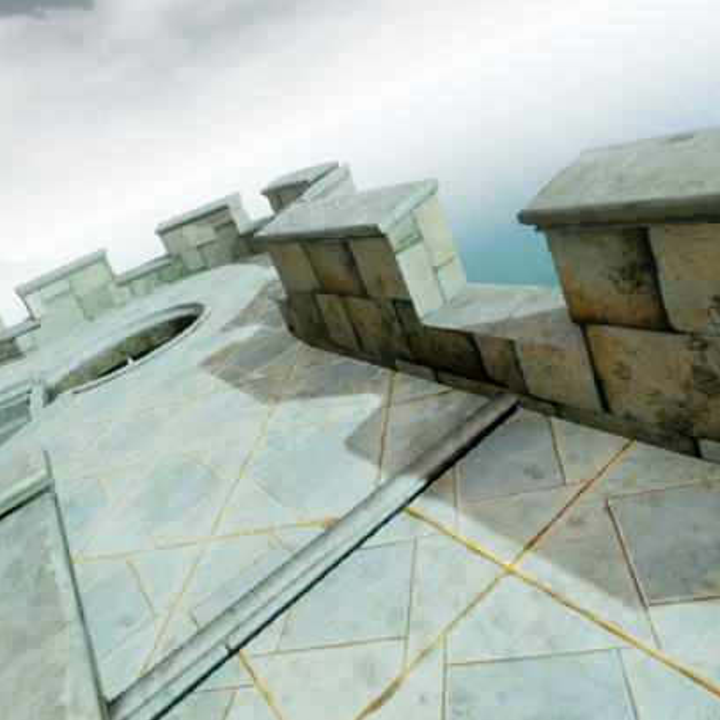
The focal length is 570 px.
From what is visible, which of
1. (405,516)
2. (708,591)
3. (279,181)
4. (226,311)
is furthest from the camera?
(279,181)

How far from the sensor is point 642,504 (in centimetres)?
314

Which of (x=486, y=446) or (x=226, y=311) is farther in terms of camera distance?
(x=226, y=311)

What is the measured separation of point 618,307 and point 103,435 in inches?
223

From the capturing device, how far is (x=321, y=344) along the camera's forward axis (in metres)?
6.38

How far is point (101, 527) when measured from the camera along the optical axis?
4743mm

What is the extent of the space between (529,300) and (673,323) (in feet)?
4.24

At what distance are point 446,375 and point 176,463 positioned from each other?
2588 millimetres

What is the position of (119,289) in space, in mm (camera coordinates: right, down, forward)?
(-6150, -1788, 13779)

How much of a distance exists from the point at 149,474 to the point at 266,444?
1.22 meters

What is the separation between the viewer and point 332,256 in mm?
5118

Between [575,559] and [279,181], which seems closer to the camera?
[575,559]

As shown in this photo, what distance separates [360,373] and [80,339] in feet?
30.0

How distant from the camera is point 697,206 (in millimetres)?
2412

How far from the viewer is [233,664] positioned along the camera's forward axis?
3.11 m

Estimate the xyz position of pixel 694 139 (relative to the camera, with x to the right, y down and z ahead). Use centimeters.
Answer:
(158, -106, 278)

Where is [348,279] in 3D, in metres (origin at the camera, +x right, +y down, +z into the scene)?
(-0.12, -0.75, 5.12)

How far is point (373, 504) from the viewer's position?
12.1 feet

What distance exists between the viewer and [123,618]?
12.1ft

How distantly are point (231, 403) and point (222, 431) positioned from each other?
576 mm

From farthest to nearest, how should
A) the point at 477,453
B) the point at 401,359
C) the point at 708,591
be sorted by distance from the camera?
the point at 401,359 > the point at 477,453 > the point at 708,591

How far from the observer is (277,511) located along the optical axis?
4112 mm

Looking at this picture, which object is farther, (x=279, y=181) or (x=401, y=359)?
(x=279, y=181)
